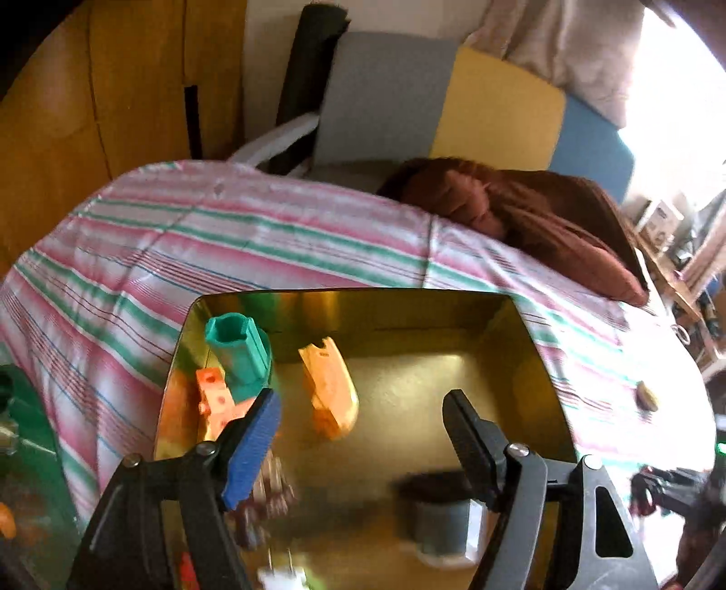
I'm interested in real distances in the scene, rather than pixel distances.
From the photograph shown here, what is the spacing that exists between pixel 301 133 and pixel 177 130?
1.615 ft

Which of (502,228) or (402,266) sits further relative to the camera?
(502,228)

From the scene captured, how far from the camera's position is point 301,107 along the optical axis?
76.8cm

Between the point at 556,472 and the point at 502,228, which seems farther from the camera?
the point at 502,228

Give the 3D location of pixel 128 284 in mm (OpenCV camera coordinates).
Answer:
(-270, -39, 239)

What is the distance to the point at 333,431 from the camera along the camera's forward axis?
183 millimetres

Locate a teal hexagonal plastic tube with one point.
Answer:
[237,359]

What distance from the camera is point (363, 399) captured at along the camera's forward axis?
0.212 meters

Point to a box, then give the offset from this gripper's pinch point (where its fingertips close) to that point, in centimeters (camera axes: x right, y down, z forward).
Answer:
(522, 374), offset (14.1, 1.5, 8.1)

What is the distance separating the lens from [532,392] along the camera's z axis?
0.195 meters

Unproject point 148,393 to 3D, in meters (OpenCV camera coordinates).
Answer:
(-0.186, 0.067, 0.186)

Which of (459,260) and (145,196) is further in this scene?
(145,196)

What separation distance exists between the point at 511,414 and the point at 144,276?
1.362 feet

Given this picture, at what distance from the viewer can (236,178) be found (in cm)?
40.5

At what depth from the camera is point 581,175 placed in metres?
0.621

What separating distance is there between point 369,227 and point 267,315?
19.0 cm

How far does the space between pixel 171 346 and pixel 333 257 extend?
195 millimetres

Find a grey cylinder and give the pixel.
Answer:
[439,522]

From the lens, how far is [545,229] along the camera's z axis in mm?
349

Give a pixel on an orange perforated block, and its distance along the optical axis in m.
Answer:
(216, 399), 0.171 m

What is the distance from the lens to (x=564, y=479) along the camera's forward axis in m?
0.057
